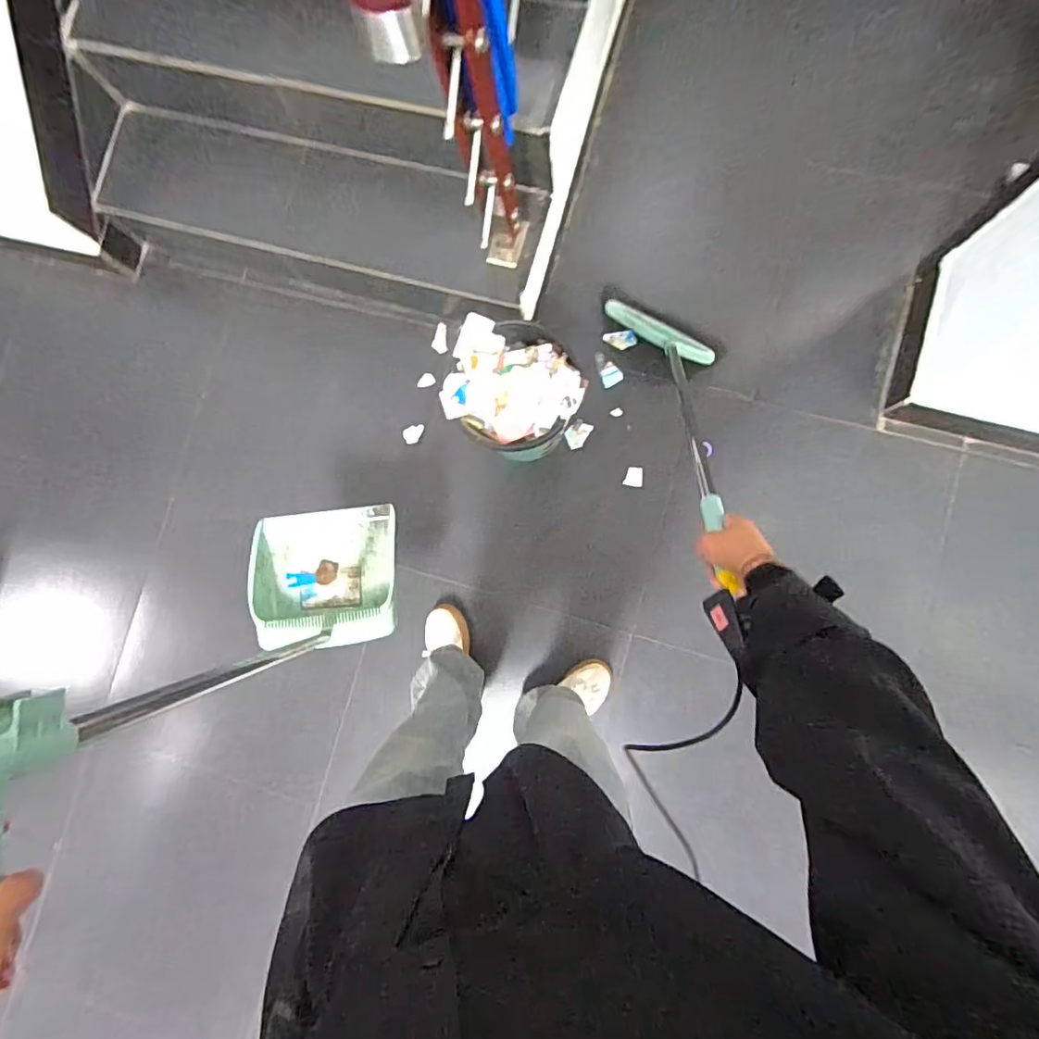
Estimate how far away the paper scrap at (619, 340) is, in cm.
136.4
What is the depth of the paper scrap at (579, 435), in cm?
135.2
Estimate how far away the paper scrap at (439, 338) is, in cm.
141.2
